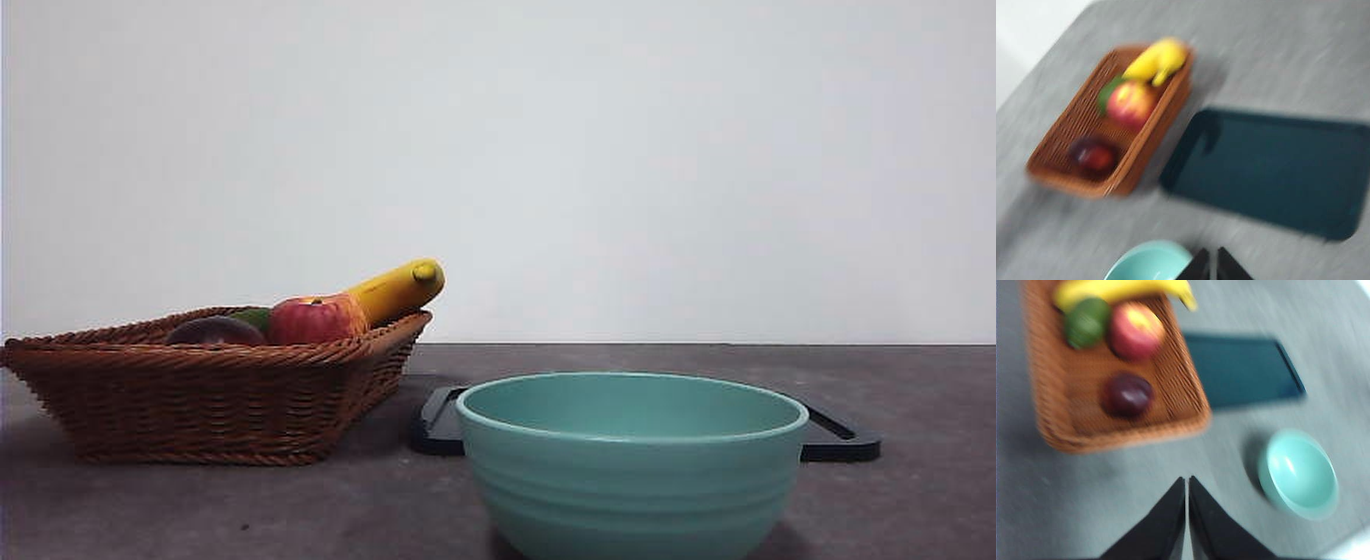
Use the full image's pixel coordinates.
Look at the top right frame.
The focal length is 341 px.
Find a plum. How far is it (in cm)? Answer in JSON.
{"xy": [1093, 155], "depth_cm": 50.0}
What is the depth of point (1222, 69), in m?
0.57
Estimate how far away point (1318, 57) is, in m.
0.51
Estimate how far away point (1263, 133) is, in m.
0.47
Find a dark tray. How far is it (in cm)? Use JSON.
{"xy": [1273, 171], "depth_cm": 43.3}
